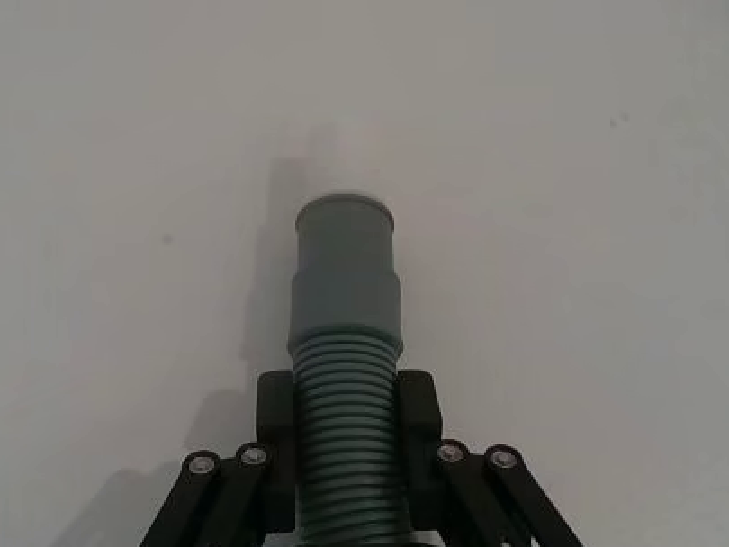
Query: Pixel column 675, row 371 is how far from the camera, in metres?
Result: 0.189 m or so.
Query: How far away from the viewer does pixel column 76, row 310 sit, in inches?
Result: It's roughly 7.0 in from the lens.
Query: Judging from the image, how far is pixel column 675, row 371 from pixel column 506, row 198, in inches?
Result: Roughly 2.6 in in a straight line.
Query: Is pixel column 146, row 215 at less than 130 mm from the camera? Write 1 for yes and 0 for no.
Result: 0
